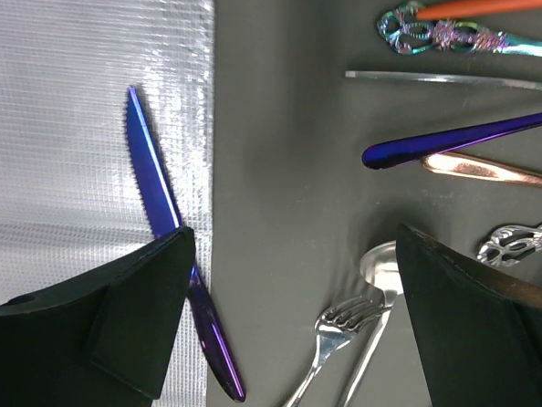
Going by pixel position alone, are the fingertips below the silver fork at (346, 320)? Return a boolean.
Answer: False.
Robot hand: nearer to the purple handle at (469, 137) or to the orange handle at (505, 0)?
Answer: The purple handle is the closer one.
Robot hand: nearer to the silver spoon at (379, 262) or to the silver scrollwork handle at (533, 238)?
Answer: The silver spoon is the closer one.
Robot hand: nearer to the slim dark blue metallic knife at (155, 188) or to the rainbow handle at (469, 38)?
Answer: The slim dark blue metallic knife is the closer one.
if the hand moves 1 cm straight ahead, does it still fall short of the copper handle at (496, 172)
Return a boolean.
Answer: True
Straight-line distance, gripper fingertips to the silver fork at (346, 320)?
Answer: It's 9.6 cm.
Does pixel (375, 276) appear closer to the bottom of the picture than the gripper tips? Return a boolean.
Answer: True.
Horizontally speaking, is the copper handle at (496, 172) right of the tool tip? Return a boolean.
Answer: True
